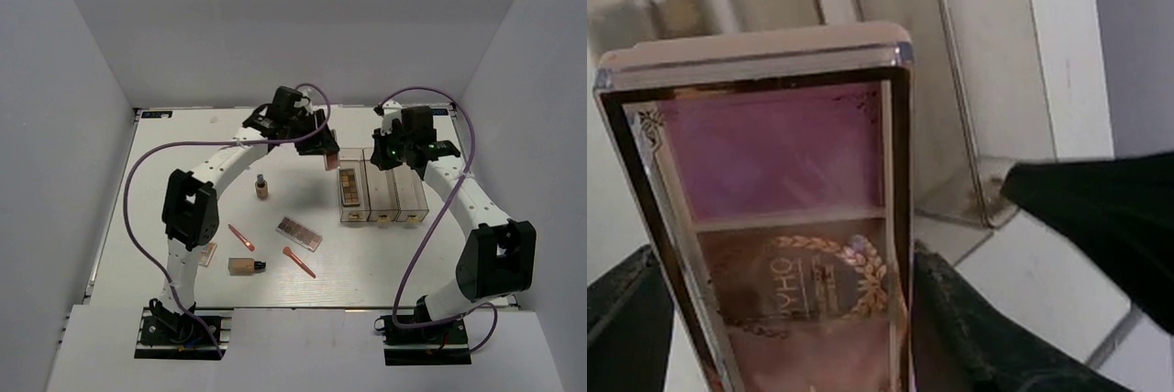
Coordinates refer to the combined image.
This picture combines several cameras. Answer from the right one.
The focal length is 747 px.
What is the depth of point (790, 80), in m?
0.111
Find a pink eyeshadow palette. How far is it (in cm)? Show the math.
Pixel: (786, 220)
Endpoints: (650, 235), (908, 214)
Span in the image = √((908 - 650)² + (235 - 214)²) = 259 px
True span ≈ 4.7 cm
Distance from the camera = focal length × true span / span in the image = 747 × 4.7 / 259 = 13.6 cm
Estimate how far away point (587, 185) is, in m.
0.321
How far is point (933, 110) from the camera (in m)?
0.468
